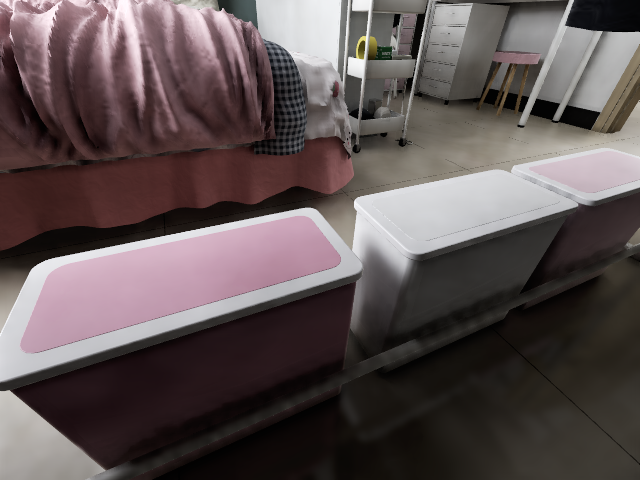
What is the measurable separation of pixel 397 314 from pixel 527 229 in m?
0.260

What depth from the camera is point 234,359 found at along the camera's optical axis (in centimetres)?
35.9

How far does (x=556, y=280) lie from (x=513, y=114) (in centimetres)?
232.4

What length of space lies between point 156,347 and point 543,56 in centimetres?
307.2

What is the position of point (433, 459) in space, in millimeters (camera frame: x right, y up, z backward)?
(182, -351, -471)

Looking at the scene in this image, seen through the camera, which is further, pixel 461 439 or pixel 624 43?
pixel 624 43

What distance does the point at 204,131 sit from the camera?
2.567 ft

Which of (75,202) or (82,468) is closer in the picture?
(82,468)

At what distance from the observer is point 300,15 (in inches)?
68.58

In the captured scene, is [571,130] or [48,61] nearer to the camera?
[48,61]

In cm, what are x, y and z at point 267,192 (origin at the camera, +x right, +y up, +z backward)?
(-18.6, 16.8, -104.5)

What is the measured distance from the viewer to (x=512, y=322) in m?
0.695

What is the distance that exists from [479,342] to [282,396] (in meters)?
0.465

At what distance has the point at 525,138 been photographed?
1.867 m

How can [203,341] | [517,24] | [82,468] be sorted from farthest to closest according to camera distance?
[517,24], [82,468], [203,341]

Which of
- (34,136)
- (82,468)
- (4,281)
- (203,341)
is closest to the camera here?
(203,341)

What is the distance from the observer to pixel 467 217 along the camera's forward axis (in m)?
0.468

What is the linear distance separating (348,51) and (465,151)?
2.698ft

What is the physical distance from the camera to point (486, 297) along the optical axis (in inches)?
22.82

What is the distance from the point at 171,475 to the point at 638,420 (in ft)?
2.624

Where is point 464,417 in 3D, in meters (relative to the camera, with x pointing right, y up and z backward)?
(0.257, -0.315, -0.523)

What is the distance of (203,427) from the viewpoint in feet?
1.361

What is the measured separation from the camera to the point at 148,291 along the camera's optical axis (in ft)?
1.060
